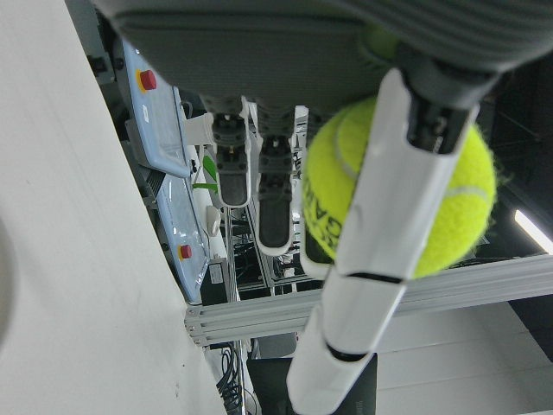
From where this photo was taken, how far away is pixel (321, 170)? Roughly is fine. Answer: About 10cm.
Which lies at a shorter distance from the camera: pixel (202, 190) or pixel (73, 182)? Answer: Pixel (73, 182).
Which of these is closer to the viewer: pixel (337, 180) or pixel (276, 12)? Answer: Pixel (276, 12).
I want to know how far pixel (320, 149) is from the camera. Roughly is fine. Answer: About 10cm.
how far away is pixel (398, 49) from the camera in this shot
Roughly is fine. Answer: About 7cm.
Distance between pixel (73, 182) and pixel (202, 190) please
Roughly is fine. Answer: About 88cm.
What's the 3D distance pixel (398, 49) to pixel (337, 180)? Roughly is fine. Answer: About 3cm.
